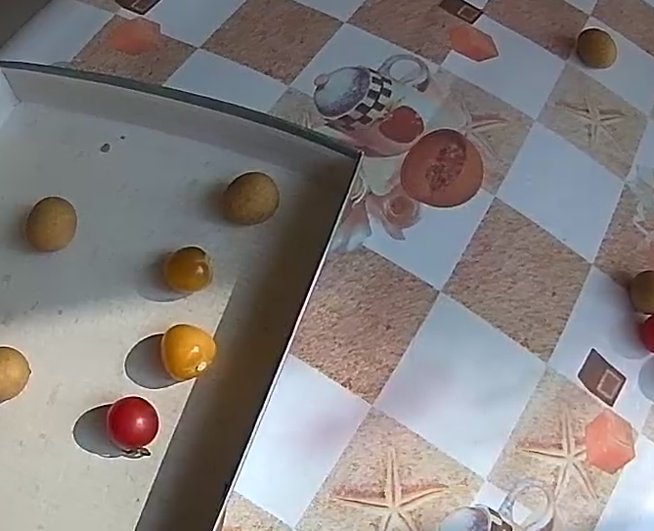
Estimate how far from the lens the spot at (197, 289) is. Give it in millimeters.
approximately 269mm
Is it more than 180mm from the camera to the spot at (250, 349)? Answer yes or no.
yes
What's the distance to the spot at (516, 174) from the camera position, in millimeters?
approximately 322mm
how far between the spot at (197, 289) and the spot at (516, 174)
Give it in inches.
approximately 7.2in
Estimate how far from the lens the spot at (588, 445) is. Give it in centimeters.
approximately 26.8cm
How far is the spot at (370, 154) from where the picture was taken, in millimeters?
approximately 320mm
